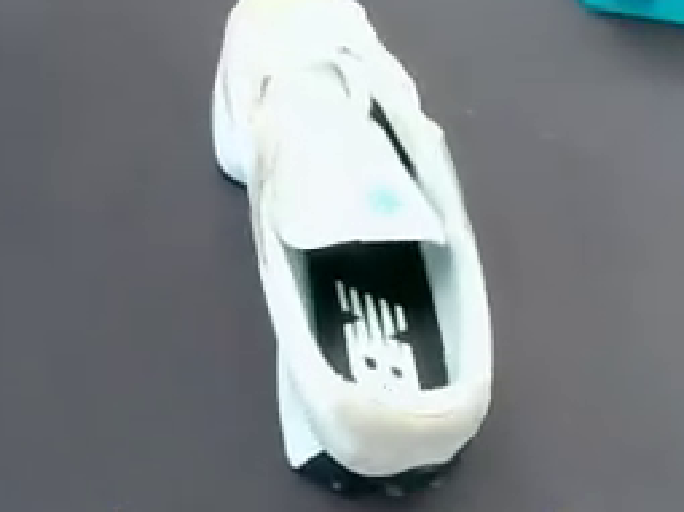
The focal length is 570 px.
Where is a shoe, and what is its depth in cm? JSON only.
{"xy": [363, 234], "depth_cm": 20.7}
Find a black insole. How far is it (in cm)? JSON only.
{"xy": [374, 320], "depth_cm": 26.2}
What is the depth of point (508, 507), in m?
0.28
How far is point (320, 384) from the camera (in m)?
0.20
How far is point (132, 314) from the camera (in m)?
0.29
